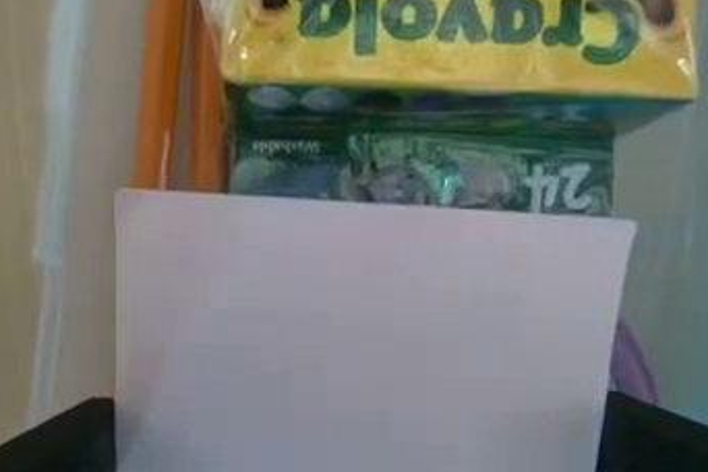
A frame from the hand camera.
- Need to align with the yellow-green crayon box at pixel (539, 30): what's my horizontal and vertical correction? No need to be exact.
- right: 26 millimetres, up: 61 millimetres
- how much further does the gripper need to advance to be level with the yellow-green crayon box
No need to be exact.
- 10 millimetres
